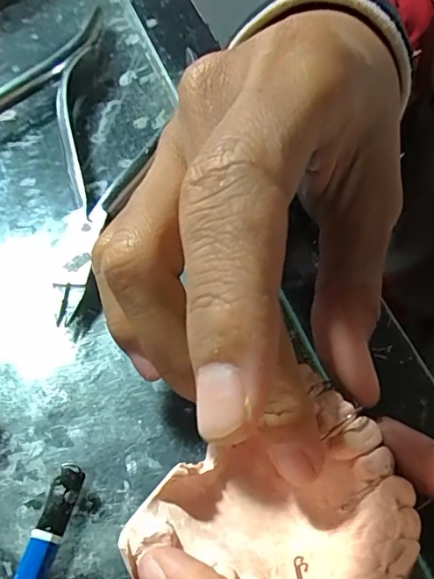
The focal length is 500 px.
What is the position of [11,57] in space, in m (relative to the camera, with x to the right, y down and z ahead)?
(-0.090, -0.096, 0.243)

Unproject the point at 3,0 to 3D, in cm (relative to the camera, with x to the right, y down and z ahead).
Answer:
(-9.9, -12.8, 26.2)

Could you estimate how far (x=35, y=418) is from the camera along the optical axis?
0.140 meters

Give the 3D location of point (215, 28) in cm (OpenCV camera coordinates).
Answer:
(-0.2, -19.2, 43.5)

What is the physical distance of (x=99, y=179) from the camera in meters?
0.197

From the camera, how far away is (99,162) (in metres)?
0.204

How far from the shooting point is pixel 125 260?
0.107 metres

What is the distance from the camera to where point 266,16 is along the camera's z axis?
0.166 meters

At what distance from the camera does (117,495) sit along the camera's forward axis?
12.6cm

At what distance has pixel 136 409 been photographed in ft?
0.473

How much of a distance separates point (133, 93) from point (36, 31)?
65 millimetres

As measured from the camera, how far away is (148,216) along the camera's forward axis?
113mm

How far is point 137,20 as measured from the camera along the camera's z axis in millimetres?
257

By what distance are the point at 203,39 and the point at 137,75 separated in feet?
0.145
